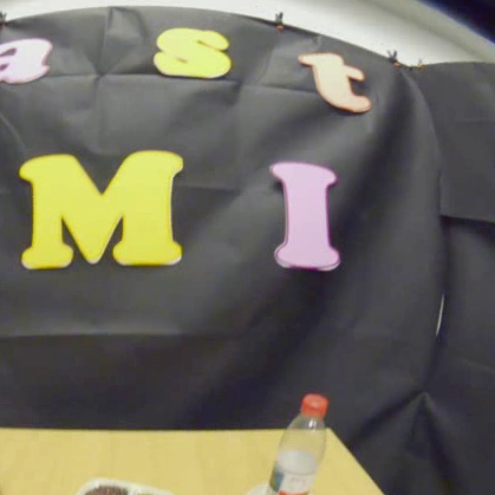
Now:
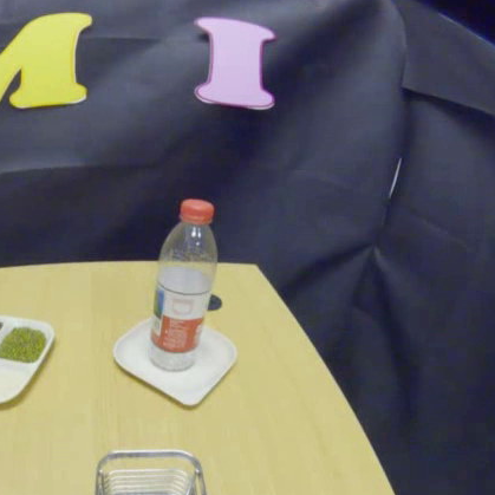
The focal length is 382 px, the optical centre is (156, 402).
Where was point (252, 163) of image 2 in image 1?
[320, 323]
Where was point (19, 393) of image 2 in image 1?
out of view
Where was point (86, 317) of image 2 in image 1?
[201, 486]
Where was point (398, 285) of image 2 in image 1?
[446, 423]
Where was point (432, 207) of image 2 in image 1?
[470, 344]
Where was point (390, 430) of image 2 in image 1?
out of view
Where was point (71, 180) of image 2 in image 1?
[169, 348]
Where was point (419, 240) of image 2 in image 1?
[461, 378]
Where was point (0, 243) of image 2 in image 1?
[102, 403]
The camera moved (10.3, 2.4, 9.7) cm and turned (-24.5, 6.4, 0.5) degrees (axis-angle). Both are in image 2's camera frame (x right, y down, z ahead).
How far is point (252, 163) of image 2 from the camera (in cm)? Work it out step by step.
Same point in image 1: (320, 323)
Lens distortion: too large to triangulate
Depth ≈ 61.5 cm
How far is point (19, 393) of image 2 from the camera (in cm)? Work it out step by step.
Same point in image 1: out of view, so can't triangulate
Depth ≈ 42.7 cm
